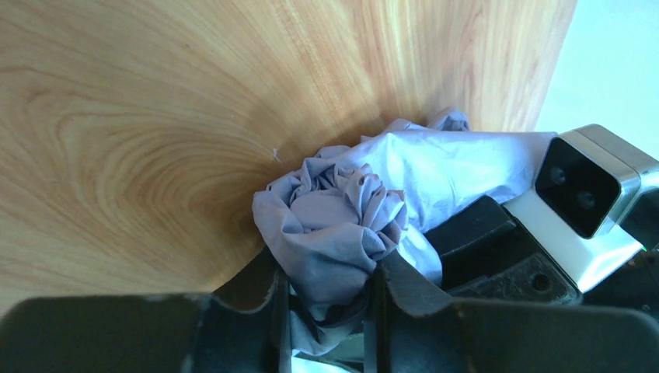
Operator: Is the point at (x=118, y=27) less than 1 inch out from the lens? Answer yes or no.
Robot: No.
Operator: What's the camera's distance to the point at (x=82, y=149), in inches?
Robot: ~3.1 inches.
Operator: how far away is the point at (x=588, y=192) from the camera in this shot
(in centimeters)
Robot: ~15.3 centimeters.
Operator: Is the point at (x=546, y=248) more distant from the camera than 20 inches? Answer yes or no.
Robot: No.
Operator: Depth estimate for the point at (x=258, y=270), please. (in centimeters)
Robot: ~9.1 centimeters.
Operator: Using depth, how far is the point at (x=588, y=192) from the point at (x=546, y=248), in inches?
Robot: ~1.3 inches.
